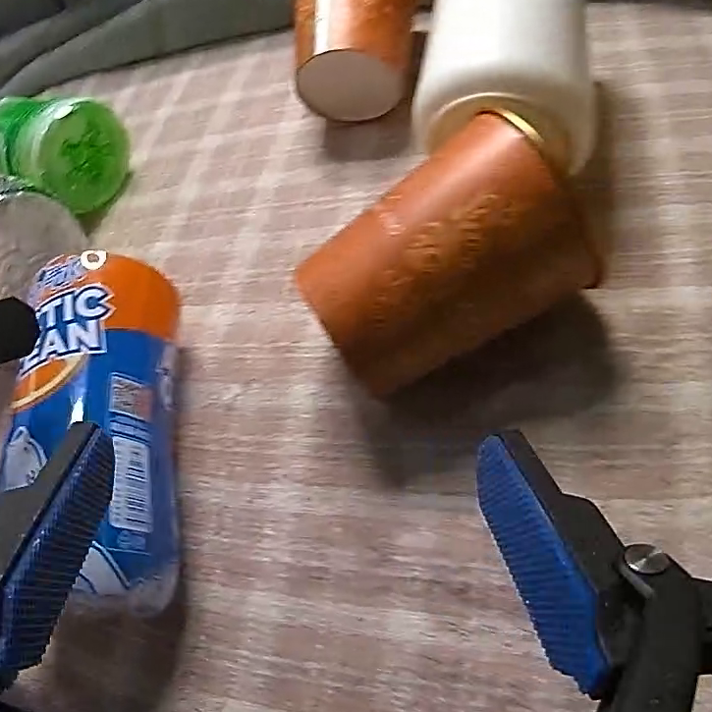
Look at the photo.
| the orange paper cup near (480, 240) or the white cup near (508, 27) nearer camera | The orange paper cup |
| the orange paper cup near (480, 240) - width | 2.1 inches |
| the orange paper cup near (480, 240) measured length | 3.2 inches |
